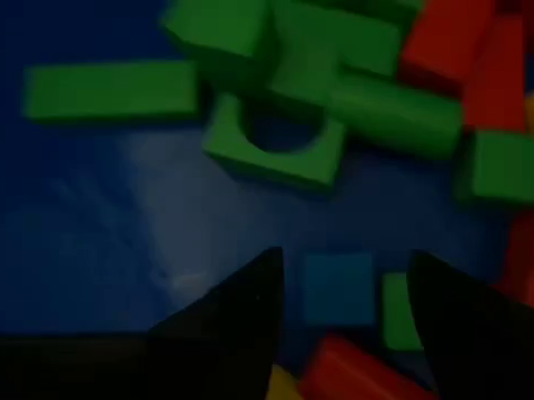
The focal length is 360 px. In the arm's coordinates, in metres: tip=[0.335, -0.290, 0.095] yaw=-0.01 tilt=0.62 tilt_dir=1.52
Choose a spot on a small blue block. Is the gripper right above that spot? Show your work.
Small blue block: pixel (339, 286)
Where the gripper would land: (334, 272)
Gap right in the image ≈ 0.002 m
Gap up in the image ≈ -0.005 m
Image right, in the arm's axes = (cos(yaw), sin(yaw)) = (cos(-0.01), sin(-0.01)) = (1.000, -0.010)
Image up, in the arm's axes = (-sin(yaw), cos(yaw)) = (0.010, 1.000)
Move = gap right * image right + gap up * image up = 0.002 * (1.000, -0.010) + (-0.005) * (0.010, 1.000) = (0.002, -0.005) m
New position = tip + move = (0.335, -0.290) + (0.002, -0.005) = (0.337, -0.295) m
Length of the move = sqrt(0.002^2 + (-0.005)^2) = 0.005 m
Lined up (within 0.02 m)? 0.005 < 0.02, so yes
